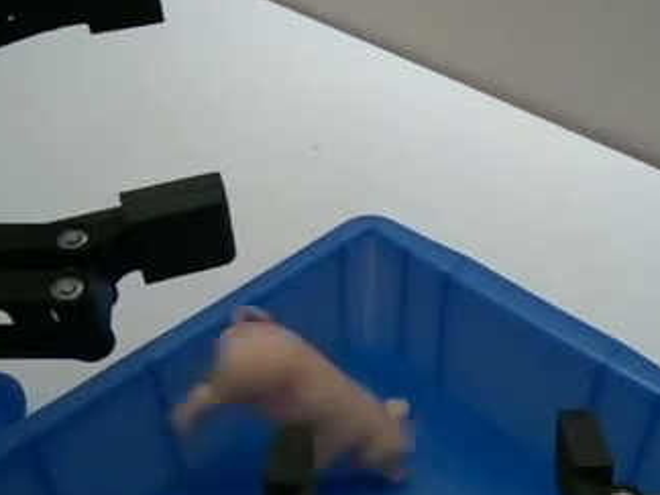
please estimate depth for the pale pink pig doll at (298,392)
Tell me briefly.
281 millimetres.
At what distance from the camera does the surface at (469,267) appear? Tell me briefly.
324 millimetres, roughly.
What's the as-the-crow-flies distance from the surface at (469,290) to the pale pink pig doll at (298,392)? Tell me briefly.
Roughly 83 millimetres.
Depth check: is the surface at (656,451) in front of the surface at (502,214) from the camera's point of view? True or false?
True
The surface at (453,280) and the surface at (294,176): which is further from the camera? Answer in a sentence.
The surface at (294,176) lies farther out.
